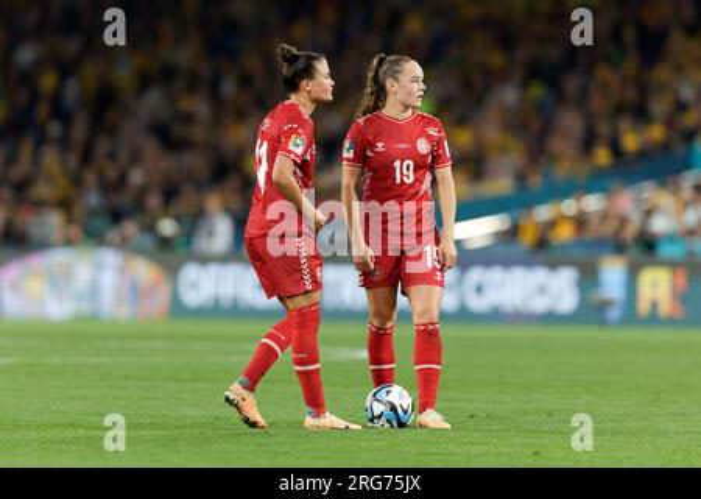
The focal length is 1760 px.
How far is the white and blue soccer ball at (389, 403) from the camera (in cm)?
1164.8
